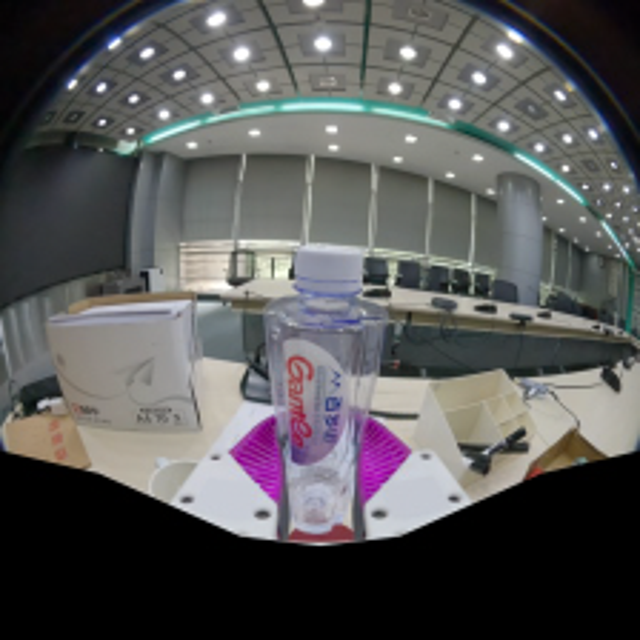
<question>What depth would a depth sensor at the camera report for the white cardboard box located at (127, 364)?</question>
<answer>0.30 metres.</answer>
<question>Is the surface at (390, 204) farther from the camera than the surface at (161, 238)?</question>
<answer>Yes.</answer>
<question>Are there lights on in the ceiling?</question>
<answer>Yes, many ceiling lights are on.</answer>
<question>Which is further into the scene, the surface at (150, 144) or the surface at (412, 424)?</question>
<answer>The surface at (150, 144).</answer>
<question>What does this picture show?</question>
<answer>A wide, round view of a meeting room with a clear plastic bottle in front, boxes and a cup on a table, and a long table with chairs behind.</answer>
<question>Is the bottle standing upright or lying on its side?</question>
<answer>Standing upright</answer>
